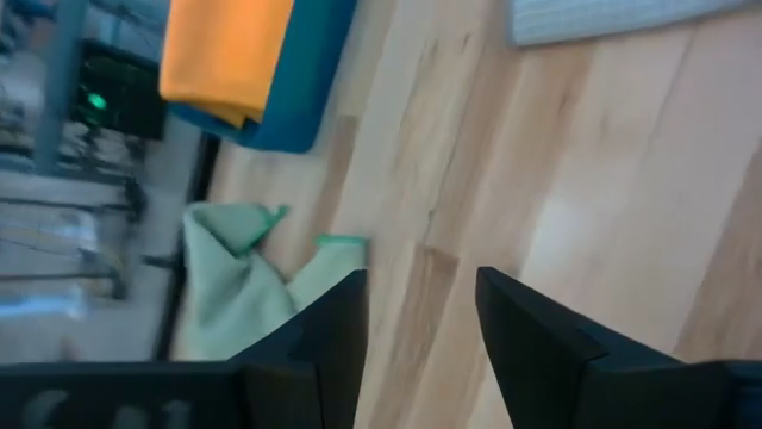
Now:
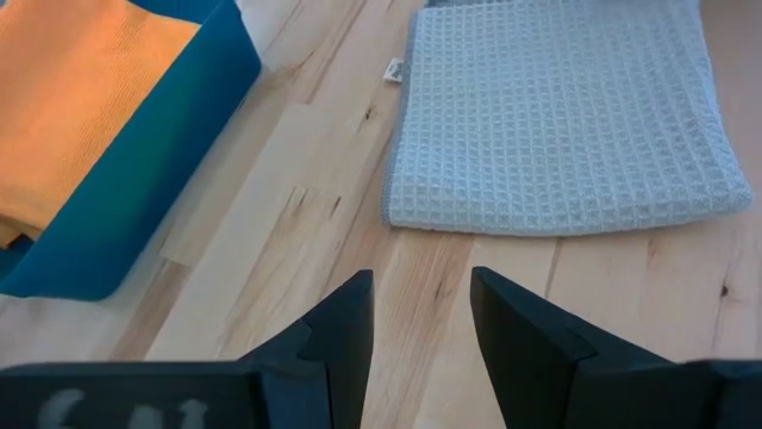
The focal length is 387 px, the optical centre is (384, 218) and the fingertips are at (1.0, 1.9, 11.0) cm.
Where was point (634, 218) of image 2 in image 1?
out of view
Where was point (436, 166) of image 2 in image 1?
out of view
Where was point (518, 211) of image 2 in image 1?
[647, 0]
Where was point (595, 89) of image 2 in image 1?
out of view
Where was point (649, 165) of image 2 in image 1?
out of view
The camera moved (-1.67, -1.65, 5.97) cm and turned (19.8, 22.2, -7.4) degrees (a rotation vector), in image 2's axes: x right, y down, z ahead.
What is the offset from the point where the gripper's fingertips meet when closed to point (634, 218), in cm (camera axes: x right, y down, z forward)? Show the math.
In image 1: out of view, so can't triangulate
Depth by eye ≈ 19.5 cm
Right of the camera = (x − centre x) × depth / focal length = (634 − 384) × 19.5 / 387 = 12.6 cm
Down from the camera = (y − centre y) × depth / focal length = (218 − 218) × 19.5 / 387 = 0.0 cm
Offset = (right, down, depth) − fingertips = (12.6, 0.0, 19.5) − (1.0, 1.9, 11.0) = (11.6, -1.9, 8.5) cm
Between the fingers? no
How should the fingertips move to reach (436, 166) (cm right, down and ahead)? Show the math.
In image 1: out of view, so can't triangulate
Depth by eye ≈ 23.2 cm
Right of the camera = (x − centre x) × depth / focal length = (436 − 384) × 23.2 / 387 = 3.1 cm
Down from the camera = (y − centre y) × depth / focal length = (166 − 218) × 23.2 / 387 = -3.1 cm
Offset = (right, down, depth) − fingertips = (3.1, -3.1, 23.2) − (1.0, 1.9, 11.0) = (2.1, -5.0, 12.2) cm
Between the fingers? no
